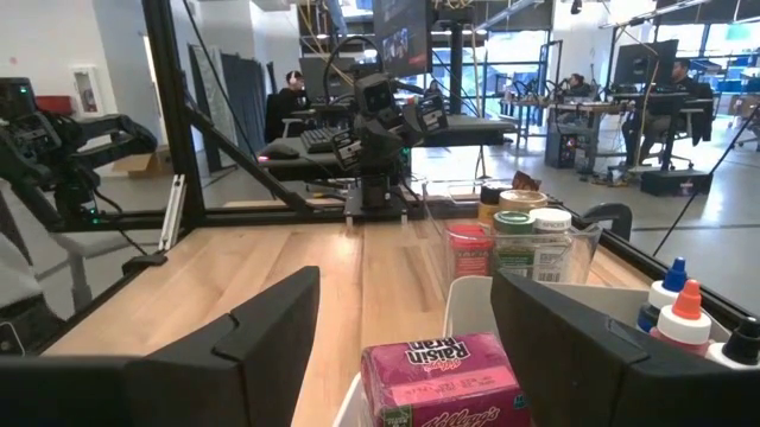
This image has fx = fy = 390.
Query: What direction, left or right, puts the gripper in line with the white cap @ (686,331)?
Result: Right
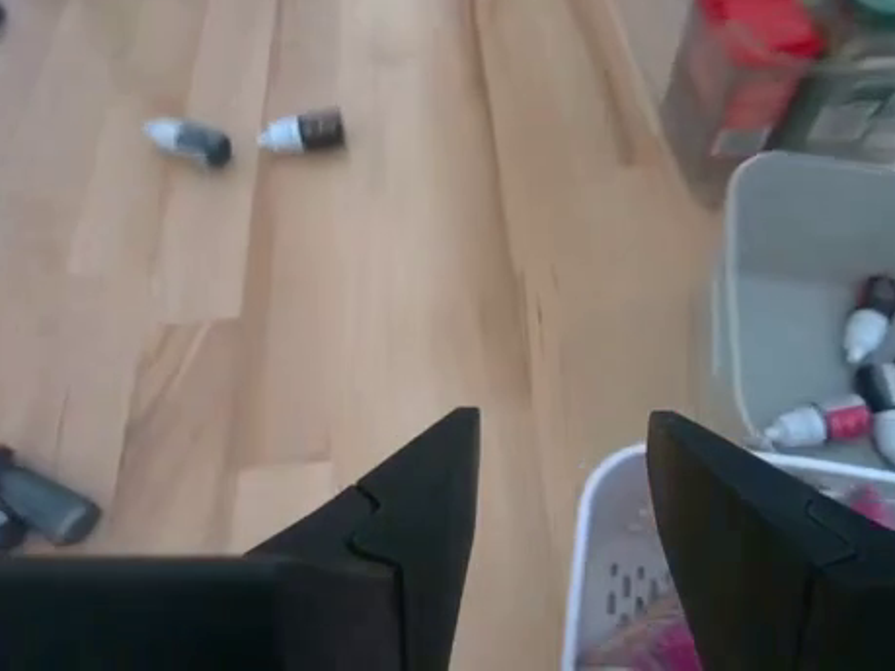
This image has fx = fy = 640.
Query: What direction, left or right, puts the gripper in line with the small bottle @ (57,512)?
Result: Left
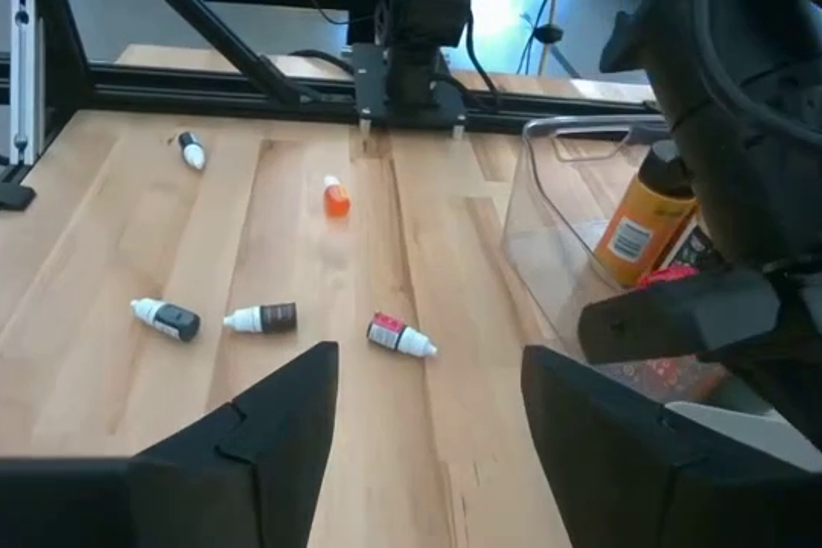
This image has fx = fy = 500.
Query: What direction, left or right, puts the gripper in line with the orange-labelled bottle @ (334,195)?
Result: Left
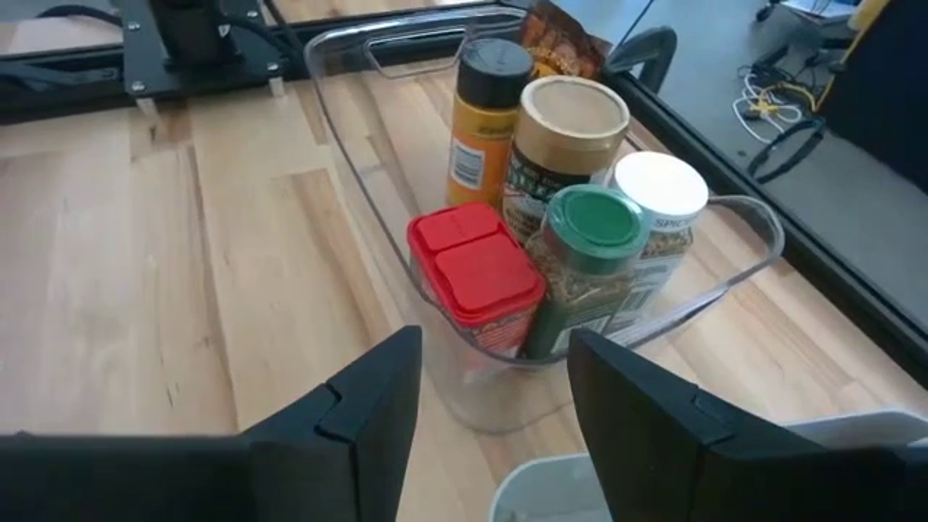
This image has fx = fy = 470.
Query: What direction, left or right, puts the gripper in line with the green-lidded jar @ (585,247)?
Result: Right
